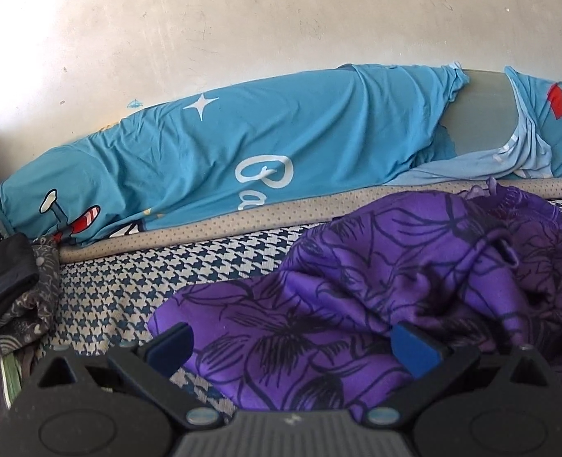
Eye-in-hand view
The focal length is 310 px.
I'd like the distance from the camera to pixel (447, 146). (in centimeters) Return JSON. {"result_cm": 35.1}
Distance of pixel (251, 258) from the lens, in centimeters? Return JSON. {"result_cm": 33.9}
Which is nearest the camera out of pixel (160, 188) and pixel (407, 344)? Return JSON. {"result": "pixel (407, 344)"}
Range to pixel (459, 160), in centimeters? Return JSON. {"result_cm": 34.4}
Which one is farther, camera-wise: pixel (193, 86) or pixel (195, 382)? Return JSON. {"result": "pixel (193, 86)"}
